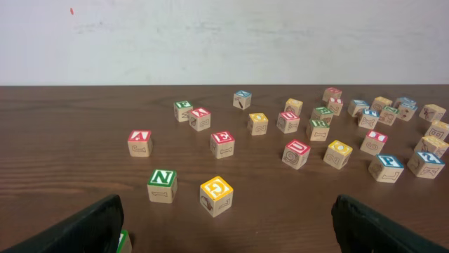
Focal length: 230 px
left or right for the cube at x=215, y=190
Left!
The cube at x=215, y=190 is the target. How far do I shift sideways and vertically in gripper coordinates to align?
Move 1.2 cm left and 11.5 cm down.
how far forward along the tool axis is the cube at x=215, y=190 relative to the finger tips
14.0 cm ahead.
